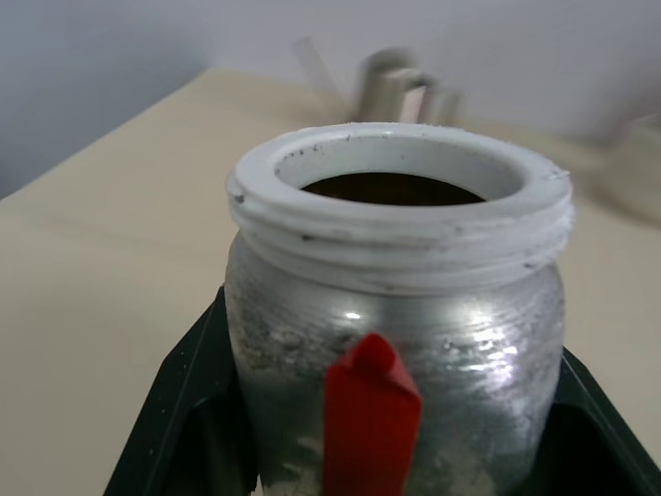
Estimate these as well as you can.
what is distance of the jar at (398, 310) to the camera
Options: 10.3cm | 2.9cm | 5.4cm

5.4cm

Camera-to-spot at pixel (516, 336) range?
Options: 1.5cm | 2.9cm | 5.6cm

5.6cm

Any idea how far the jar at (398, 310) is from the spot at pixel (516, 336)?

1.7cm.

